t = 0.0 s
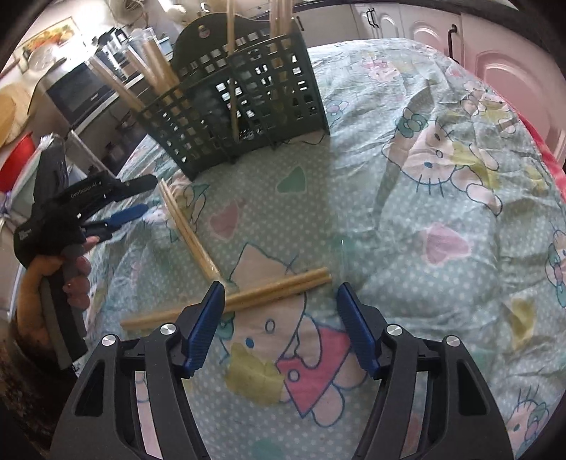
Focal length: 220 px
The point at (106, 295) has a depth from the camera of 20 cm.
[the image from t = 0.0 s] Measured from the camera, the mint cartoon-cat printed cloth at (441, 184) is 12 cm away.
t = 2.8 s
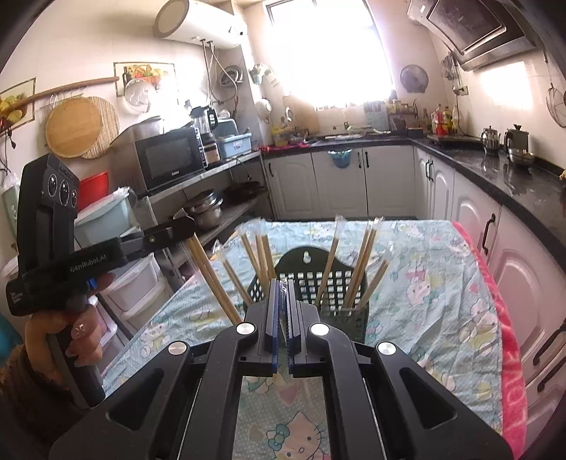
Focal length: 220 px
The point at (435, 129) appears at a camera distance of 133 cm.
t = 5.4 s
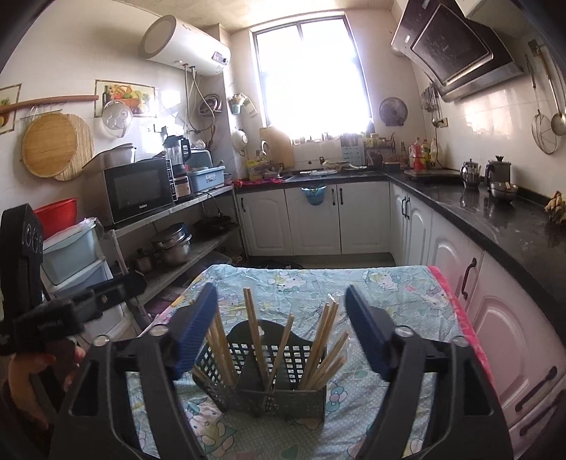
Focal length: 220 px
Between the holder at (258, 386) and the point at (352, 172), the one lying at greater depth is the point at (352, 172).
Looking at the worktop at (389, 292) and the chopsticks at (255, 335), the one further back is the worktop.
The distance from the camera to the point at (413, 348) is 7 cm.
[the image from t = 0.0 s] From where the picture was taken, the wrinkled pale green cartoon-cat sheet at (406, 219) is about 12 cm away.
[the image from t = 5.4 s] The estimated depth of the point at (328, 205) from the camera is 163 cm.
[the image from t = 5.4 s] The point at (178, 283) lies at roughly 123 cm from the camera.
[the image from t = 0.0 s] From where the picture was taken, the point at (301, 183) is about 17 cm away.
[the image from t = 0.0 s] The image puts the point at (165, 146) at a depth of 20 cm.
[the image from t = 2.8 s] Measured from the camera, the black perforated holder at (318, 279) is 33 cm away.
